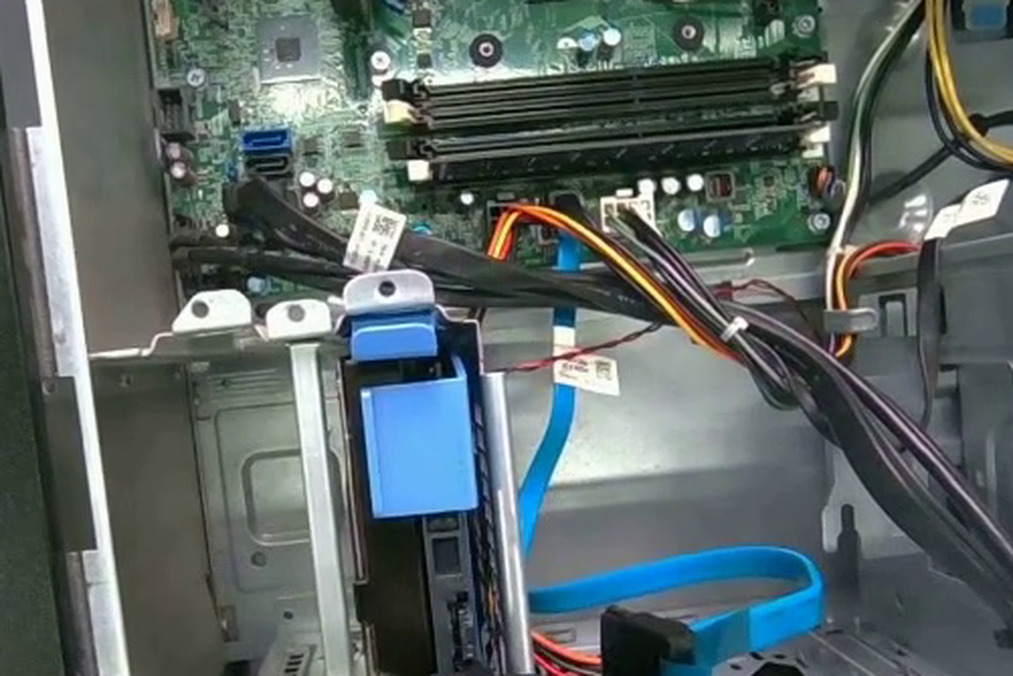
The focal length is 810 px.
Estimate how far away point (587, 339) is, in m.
0.27
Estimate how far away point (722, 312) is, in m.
0.24
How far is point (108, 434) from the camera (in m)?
0.21
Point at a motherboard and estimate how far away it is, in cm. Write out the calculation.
Pixel: (435, 63)
Endpoints: (156, 78), (817, 78)
Span in pixels = 817 − 156 = 661 px
Physical span ≈ 23.5 cm
Depth = focal length × physical span / span in pixels = 810 × 23.5 / 661 = 28.8 cm
